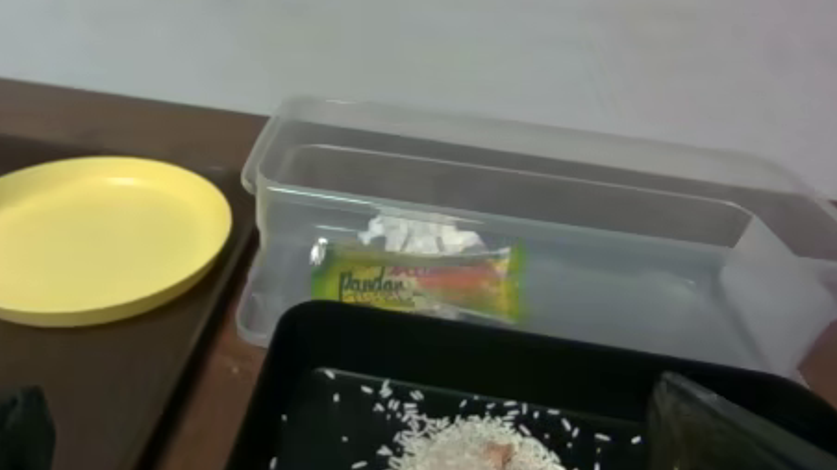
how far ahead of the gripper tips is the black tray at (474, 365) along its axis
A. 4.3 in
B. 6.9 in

B

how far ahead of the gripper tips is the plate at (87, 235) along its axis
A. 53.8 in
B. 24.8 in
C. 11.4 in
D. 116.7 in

C

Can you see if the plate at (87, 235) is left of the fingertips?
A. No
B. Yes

B

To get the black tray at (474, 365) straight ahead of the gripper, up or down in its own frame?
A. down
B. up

A

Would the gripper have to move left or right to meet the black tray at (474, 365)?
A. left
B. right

B

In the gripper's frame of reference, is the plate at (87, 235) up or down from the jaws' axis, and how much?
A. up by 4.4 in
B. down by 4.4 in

B

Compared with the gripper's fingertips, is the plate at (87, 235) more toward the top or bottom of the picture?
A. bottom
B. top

B

